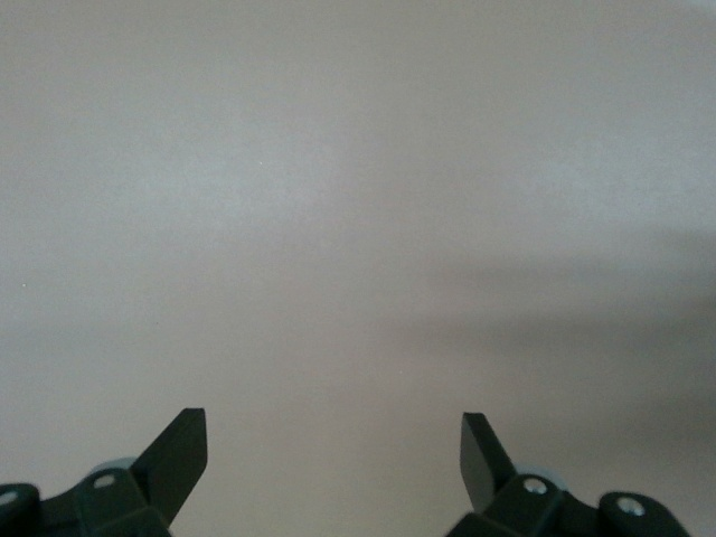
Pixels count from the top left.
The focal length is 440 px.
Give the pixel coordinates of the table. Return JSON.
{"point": [336, 449]}

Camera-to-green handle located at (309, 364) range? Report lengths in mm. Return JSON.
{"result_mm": null}

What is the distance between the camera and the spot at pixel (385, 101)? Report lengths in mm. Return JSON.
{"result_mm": 568}

